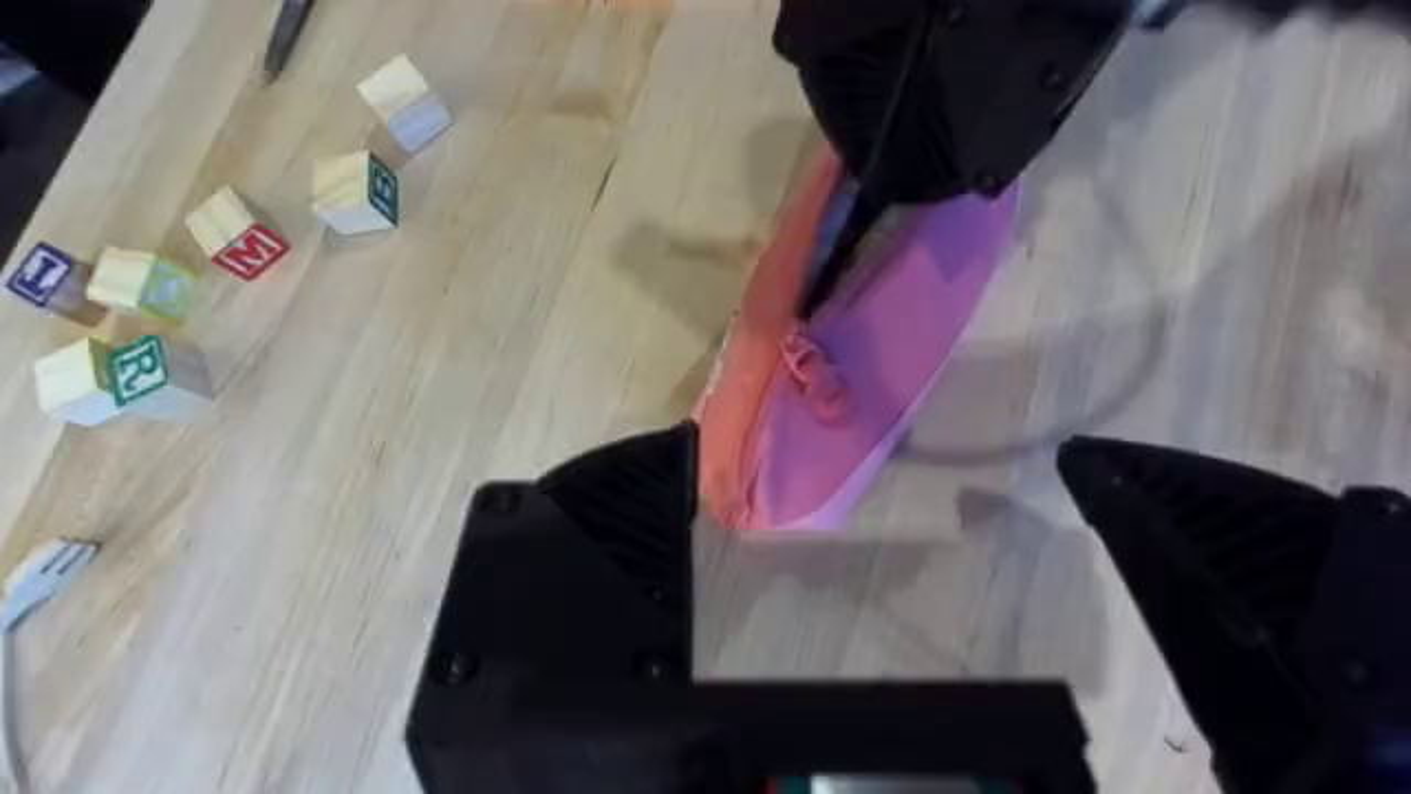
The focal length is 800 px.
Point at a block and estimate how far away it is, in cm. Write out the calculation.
Position in the image: (243, 243)
Endpoints: (212, 260), (254, 218)
Apparent size = √((254 − 212)² + (260 − 218)²) = 59 px
Physical size ≈ 3.0 cm
Distance = focal length × physical size ÷ apparent size = 800 × 3.0 ÷ 59 = 40.7 cm
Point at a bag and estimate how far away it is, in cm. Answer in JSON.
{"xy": [821, 384], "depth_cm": 28.6}
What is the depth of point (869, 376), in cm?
30.7
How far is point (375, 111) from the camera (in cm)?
44.5
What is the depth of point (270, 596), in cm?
37.8
